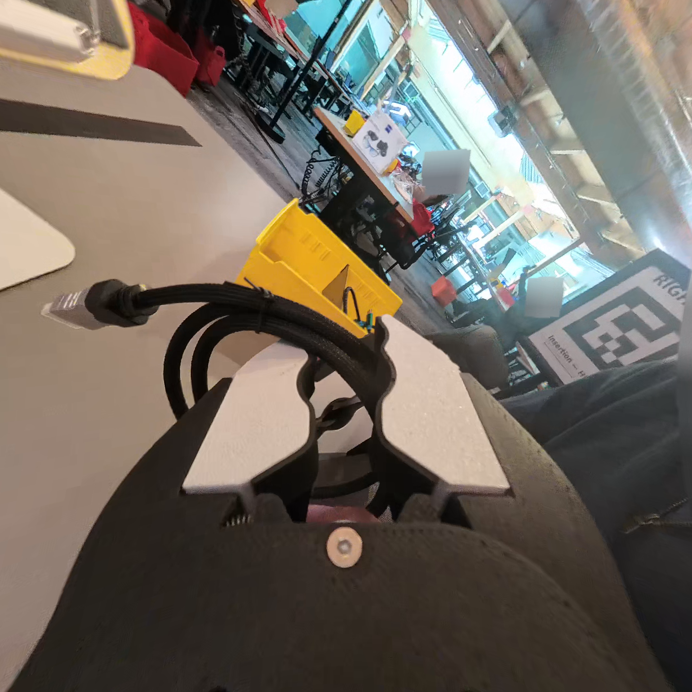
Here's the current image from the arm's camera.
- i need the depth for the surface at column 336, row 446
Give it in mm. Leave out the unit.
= 213
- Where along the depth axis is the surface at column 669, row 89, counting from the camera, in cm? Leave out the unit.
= 262.2
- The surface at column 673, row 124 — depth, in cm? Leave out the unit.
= 273.0
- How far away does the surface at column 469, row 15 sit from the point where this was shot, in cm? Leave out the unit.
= 457.2
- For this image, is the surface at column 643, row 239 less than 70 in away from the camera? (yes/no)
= no
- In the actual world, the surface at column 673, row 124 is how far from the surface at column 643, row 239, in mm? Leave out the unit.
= 1480
